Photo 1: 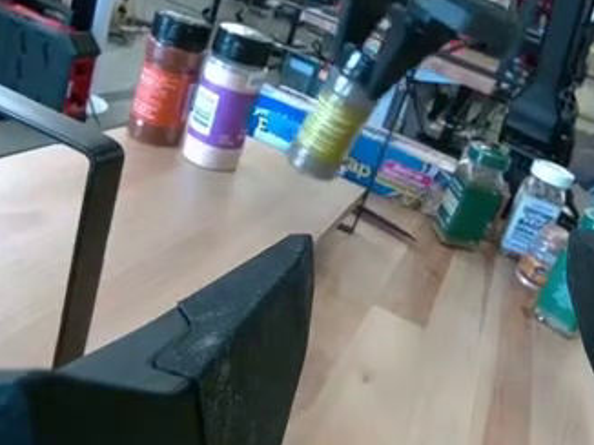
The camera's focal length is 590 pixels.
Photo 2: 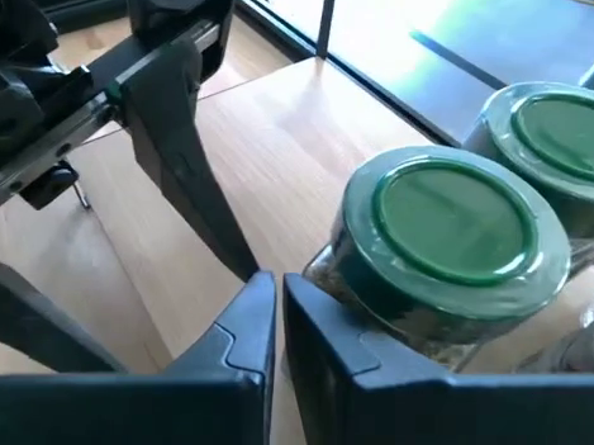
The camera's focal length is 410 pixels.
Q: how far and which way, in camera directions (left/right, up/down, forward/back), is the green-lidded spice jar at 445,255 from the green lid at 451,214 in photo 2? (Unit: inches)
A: 0.2 in left, then 0.3 in down, then 0.2 in back
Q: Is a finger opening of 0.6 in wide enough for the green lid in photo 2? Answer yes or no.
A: No
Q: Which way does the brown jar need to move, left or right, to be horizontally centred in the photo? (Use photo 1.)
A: Right
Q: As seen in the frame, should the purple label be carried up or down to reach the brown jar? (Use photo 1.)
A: Up
